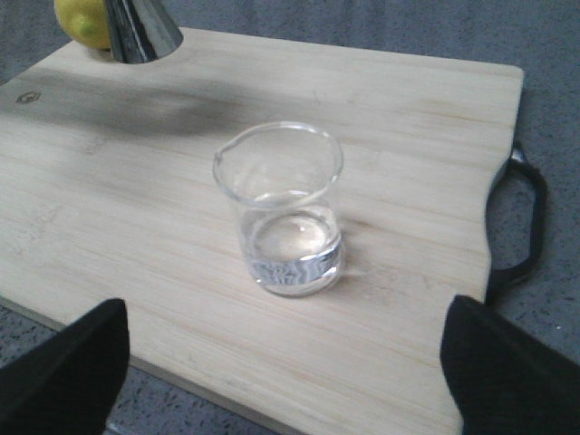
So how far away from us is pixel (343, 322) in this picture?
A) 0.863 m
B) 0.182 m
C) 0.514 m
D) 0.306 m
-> B)
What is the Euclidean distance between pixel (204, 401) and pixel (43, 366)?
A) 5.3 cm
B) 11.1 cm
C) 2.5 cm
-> B)
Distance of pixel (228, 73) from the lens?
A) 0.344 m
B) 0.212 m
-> A)
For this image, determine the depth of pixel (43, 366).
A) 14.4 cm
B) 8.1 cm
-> B)
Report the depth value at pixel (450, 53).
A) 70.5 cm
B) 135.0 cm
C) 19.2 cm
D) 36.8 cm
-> D)
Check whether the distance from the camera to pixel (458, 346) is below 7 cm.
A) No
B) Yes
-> A)
